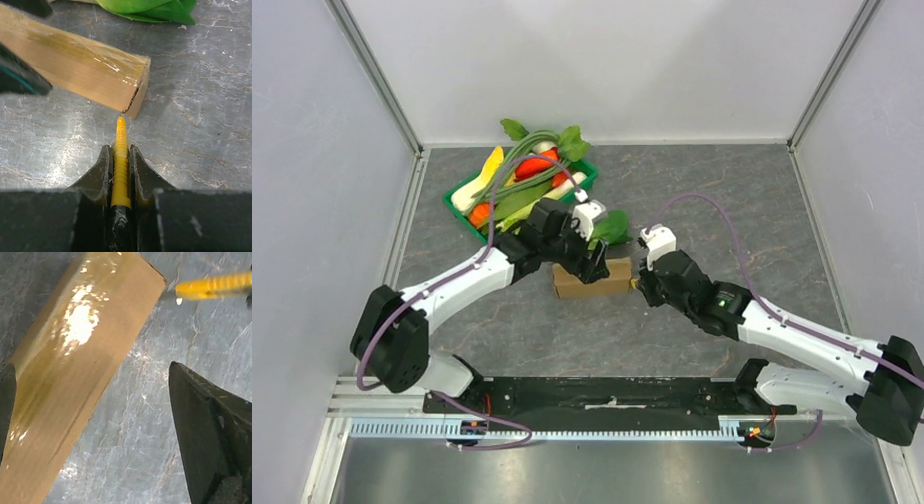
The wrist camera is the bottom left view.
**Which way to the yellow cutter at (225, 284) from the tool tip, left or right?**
Right.

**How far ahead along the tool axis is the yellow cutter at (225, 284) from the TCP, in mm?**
49 millimeters.

